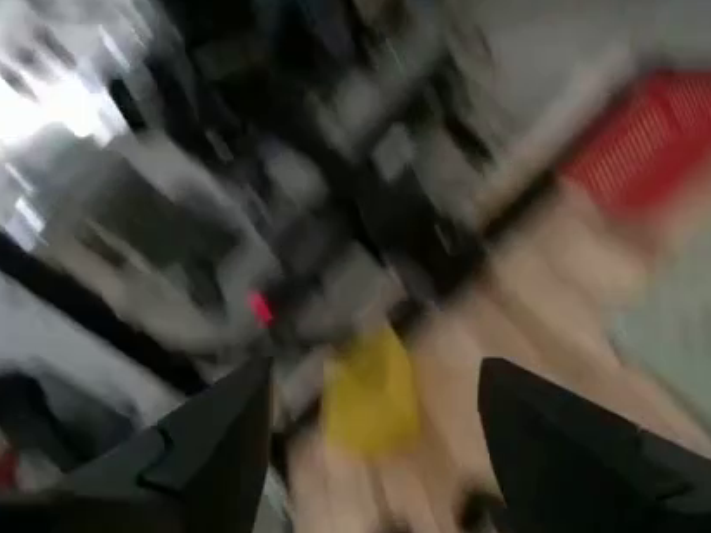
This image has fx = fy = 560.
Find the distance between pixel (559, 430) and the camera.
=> 77 mm
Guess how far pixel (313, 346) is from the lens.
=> 793 mm
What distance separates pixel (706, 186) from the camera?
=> 565 mm
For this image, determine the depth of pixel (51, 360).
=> 3460 mm
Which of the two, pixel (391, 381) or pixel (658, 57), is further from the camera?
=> Pixel (658, 57)
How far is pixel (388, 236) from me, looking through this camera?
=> 740 mm
